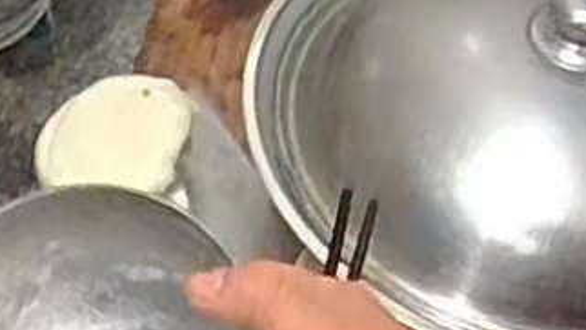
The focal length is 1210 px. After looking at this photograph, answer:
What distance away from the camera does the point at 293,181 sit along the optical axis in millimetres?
679

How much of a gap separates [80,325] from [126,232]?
0.046 metres

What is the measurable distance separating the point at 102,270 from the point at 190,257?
37mm

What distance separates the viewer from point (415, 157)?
2.209ft

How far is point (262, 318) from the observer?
0.413m

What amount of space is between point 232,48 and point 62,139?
0.698ft

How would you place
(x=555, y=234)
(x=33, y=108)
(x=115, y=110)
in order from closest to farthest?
(x=555, y=234)
(x=115, y=110)
(x=33, y=108)

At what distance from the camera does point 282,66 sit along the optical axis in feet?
2.421

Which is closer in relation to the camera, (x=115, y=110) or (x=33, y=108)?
(x=115, y=110)

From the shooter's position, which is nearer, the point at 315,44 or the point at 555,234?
the point at 555,234

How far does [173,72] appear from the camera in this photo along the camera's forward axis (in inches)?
34.67

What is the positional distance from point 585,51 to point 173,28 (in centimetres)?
36.0

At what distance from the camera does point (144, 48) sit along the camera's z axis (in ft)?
2.925

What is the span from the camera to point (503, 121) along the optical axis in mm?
673

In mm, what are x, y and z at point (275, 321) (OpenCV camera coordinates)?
(-6, 53, 413)

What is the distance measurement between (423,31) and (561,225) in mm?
154

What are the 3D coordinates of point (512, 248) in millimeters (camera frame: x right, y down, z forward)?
(116, 44, 647)

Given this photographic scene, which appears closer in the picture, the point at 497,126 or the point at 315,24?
the point at 497,126

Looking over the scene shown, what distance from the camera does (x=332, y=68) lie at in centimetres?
73.2

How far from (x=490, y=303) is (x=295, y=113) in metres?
0.160

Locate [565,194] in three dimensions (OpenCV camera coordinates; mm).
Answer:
(147, 16, 661)

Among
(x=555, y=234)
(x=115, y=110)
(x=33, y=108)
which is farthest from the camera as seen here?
(x=33, y=108)

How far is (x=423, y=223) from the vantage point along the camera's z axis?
2.141ft
